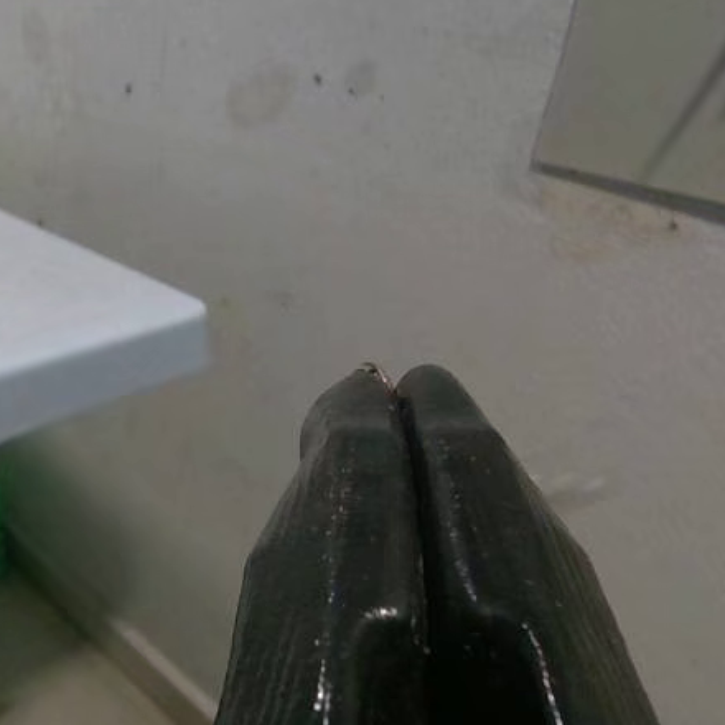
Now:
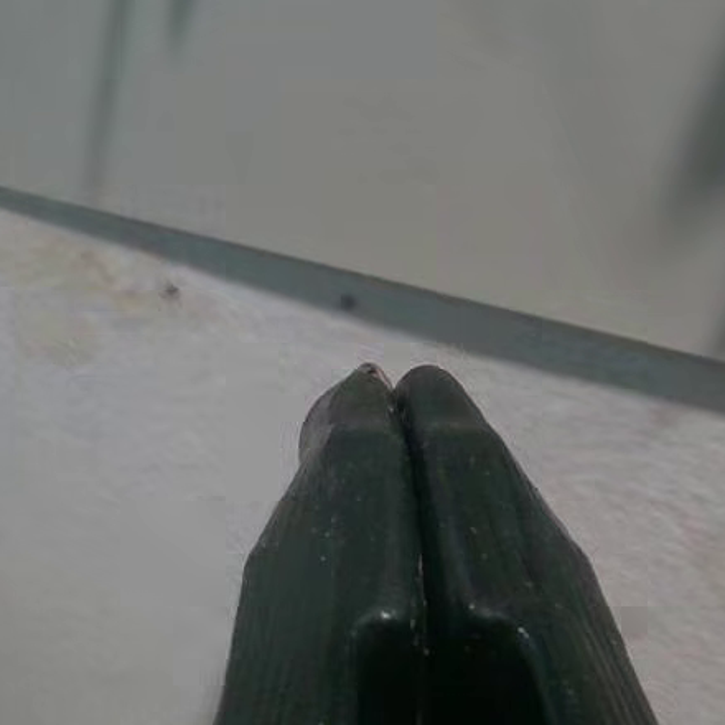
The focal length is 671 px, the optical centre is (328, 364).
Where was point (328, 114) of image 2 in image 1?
out of view
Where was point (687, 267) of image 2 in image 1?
out of view
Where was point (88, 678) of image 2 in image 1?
hidden
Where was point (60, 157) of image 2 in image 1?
[594, 148]
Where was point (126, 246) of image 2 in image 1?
[617, 192]
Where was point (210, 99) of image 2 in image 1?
[699, 128]
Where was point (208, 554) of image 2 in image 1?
[613, 358]
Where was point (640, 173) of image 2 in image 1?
out of view
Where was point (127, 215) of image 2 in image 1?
[626, 177]
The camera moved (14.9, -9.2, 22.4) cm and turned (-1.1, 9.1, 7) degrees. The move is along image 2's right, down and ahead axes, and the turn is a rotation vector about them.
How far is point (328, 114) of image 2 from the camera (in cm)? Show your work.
Same point in image 1: out of view, so can't triangulate
Depth ~ 13.8 cm
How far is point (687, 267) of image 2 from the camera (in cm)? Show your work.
Same point in image 1: out of view, so can't triangulate
Depth ~ 11.7 cm
